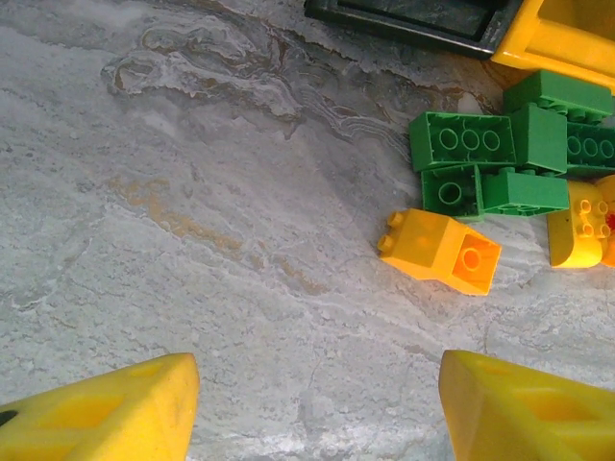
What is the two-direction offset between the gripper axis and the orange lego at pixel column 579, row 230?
right: 17.3 cm, then down: 3.4 cm
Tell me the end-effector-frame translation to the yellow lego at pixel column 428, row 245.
right: 6.0 cm, then down: 2.3 cm, then forward: 11.2 cm
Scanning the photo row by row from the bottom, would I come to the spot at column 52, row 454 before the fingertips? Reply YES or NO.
YES
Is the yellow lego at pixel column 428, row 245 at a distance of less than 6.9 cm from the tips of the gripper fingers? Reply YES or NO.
NO
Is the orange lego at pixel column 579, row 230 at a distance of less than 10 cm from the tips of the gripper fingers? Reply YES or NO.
NO
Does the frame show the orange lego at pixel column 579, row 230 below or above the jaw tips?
above
